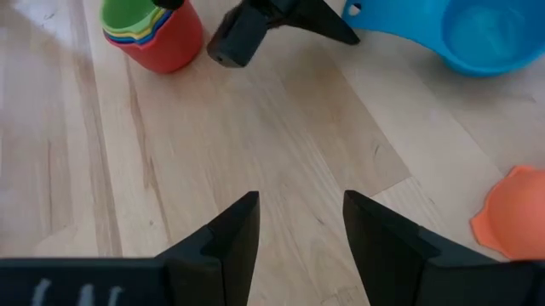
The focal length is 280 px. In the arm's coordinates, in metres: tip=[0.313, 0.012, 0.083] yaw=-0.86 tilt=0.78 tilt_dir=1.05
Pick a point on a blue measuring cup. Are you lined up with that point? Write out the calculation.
Blue measuring cup: at (485, 33)
Spot straight below the gripper: (329, 225)
Offset right in the image ≈ 0.119 m
Offset up in the image ≈ 0.128 m
Image right, in the arm's axes = (cos(yaw), sin(yaw)) = (cos(-0.86), sin(-0.86)) = (0.652, -0.758)
Image up, in the arm's axes = (-sin(yaw), cos(yaw)) = (0.758, 0.652)
Move = offset right * image right + offset up * image up = 0.119 * (0.652, -0.758) + 0.128 * (0.758, 0.652) = (0.175, -0.007) m
Goal = tip + move = (0.313, 0.012) + (0.175, -0.007) = (0.488, 0.005) m
Length of the move = sqrt(0.175^2 + (-0.007)^2) = 0.175 m
Lined up (within 0.02 m)? 0.175 >= 0.02, so no
